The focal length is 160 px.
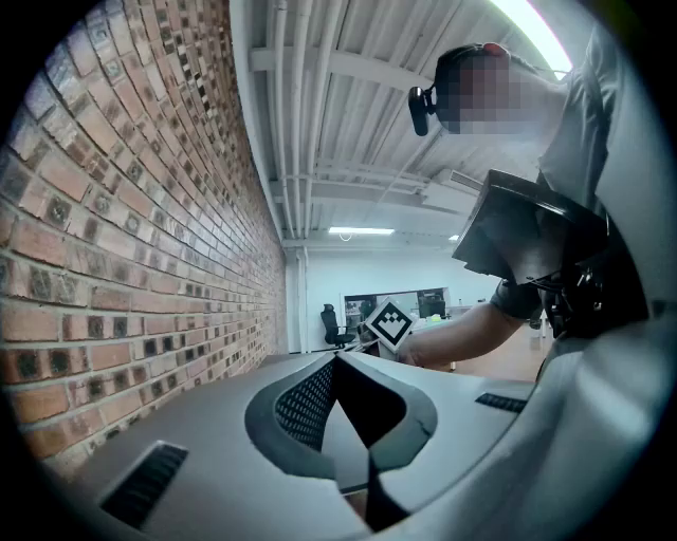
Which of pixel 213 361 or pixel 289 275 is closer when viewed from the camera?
pixel 213 361

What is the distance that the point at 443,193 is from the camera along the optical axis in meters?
2.161

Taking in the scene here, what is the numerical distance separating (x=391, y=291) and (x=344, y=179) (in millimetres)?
3000

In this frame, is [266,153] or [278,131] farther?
[266,153]

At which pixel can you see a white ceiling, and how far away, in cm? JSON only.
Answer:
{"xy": [339, 128], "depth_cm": 147.2}

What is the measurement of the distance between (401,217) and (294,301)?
10.108ft

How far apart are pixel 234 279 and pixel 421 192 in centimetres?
261.6

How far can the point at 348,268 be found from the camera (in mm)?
3999

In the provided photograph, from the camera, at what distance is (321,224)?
3.552 metres

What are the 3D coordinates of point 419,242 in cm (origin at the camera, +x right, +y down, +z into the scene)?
(214.7, -65.8, 392.9)

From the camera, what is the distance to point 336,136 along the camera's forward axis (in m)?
1.583

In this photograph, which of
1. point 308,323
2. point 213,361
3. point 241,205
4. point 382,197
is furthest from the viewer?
point 308,323

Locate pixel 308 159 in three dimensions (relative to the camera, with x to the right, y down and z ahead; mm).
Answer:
(-303, -1106, 1430)

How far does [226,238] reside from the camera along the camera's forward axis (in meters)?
0.805

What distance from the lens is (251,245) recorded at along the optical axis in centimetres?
125.6

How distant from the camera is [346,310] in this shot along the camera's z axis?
12.757 ft

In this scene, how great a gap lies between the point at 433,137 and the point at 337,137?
3.962 feet

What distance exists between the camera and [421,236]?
3.995 meters

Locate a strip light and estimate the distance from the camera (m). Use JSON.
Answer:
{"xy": [360, 230], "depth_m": 2.711}
